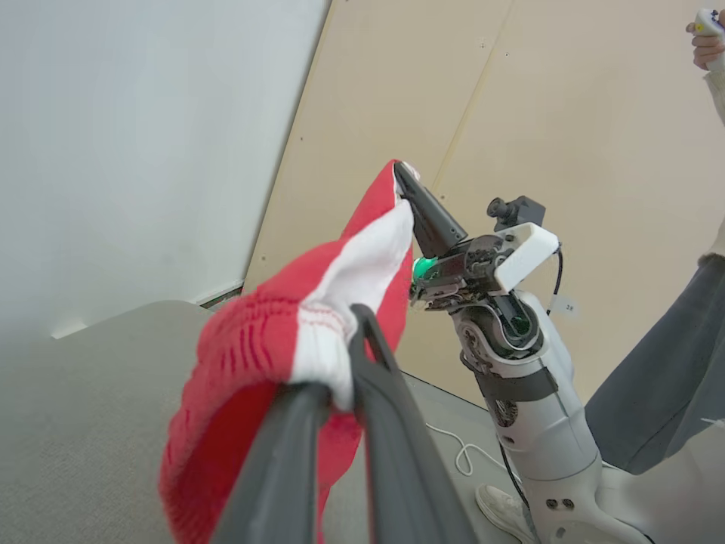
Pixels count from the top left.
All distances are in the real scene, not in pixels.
From pixel (x=66, y=401) to pixel (x=13, y=115) it is 16 inches.
From pixel (x=40, y=256) to pixel (x=57, y=500) it is 19 inches.
From pixel (x=54, y=417) to pixel (x=160, y=177) it is 22 inches.
The distance from the camera to pixel (x=40, y=256) comes out to 23 inches.
From the lens, pixel (x=13, y=115) is about 18 inches away.
